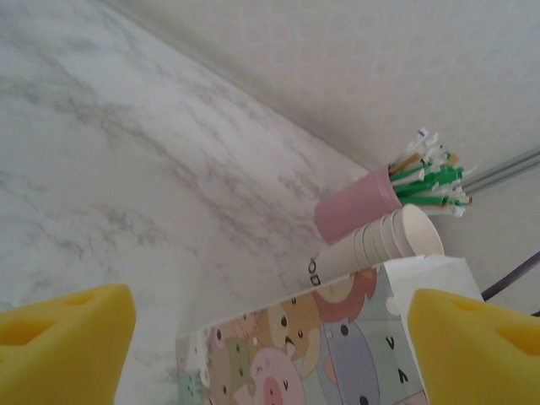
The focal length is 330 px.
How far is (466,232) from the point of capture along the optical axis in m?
0.897

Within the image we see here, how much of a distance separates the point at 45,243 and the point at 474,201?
38.90 inches

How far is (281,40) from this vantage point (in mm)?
571

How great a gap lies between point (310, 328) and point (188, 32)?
542 millimetres

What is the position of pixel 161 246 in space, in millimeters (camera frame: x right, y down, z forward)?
(-126, 53, 387)

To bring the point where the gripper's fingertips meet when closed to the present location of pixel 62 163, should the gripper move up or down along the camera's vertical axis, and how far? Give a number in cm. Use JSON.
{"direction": "up", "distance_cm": 7.2}

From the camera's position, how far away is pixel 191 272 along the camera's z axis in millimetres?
398

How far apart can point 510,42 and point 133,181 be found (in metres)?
0.656

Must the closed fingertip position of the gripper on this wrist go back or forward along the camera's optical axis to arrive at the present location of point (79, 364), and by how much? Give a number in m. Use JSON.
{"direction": "back", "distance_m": 0.025}

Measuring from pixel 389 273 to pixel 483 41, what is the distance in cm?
58.9

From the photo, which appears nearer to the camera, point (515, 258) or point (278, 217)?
point (278, 217)

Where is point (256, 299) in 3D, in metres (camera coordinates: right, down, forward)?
(-0.016, 0.131, 0.443)

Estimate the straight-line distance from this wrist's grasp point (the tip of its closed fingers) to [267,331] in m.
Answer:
0.140

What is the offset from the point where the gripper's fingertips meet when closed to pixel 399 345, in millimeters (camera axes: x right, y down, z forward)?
(62, 39, 61)

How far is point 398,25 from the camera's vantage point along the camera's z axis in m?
0.544

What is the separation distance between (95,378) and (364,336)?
0.134 meters

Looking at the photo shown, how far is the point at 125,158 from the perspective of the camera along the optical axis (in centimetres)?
40.6

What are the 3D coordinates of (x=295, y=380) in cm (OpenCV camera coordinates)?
(1.6, 10.6, 19.3)

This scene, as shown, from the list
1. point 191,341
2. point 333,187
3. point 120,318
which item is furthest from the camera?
point 333,187

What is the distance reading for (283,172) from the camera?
0.602m

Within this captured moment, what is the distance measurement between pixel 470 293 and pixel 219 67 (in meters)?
0.546

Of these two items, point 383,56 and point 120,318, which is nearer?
point 120,318

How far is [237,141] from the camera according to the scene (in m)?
0.556

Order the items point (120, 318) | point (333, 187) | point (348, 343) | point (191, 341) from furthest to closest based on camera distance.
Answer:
1. point (333, 187)
2. point (191, 341)
3. point (348, 343)
4. point (120, 318)

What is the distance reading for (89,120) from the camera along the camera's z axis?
0.396m

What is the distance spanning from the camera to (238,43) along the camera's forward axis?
0.578 meters

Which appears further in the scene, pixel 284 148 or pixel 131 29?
pixel 284 148
